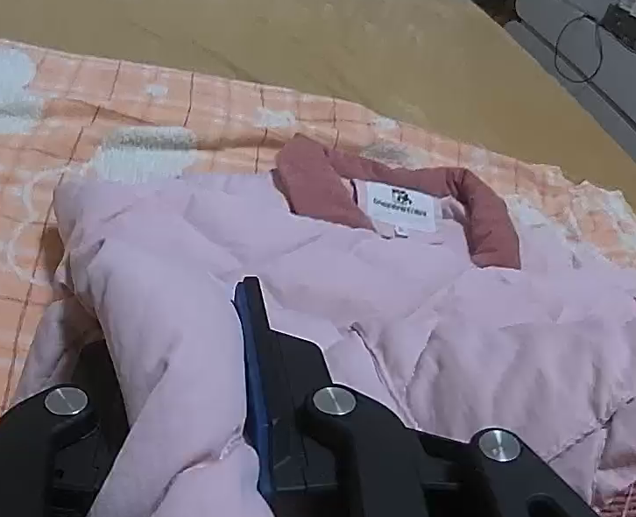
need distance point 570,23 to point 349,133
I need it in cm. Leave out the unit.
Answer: 177
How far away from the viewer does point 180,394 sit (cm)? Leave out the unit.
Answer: 8
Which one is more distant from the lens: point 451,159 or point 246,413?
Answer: point 451,159
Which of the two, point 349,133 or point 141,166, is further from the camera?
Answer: point 349,133
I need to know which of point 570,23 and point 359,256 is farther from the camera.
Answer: point 570,23
